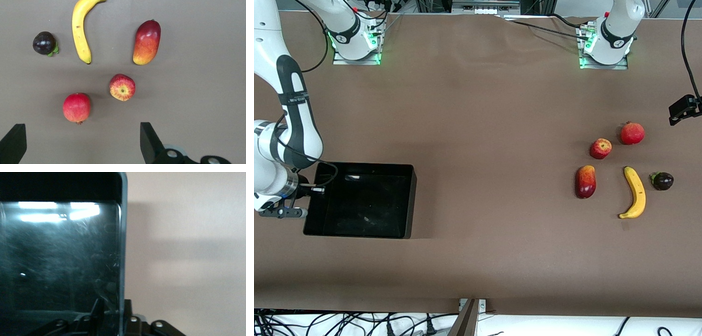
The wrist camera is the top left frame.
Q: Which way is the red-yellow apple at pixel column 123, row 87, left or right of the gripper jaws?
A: Right!
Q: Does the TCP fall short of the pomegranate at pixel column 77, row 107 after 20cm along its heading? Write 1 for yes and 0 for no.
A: 1
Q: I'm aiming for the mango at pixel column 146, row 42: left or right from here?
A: My answer: right.
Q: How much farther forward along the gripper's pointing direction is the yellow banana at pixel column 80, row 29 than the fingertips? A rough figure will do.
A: I'd say 35cm.
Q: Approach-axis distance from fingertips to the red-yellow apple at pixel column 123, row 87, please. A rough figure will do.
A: It's 33cm.
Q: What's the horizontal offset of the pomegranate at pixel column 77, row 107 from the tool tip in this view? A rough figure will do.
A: Best guess: 4cm left.
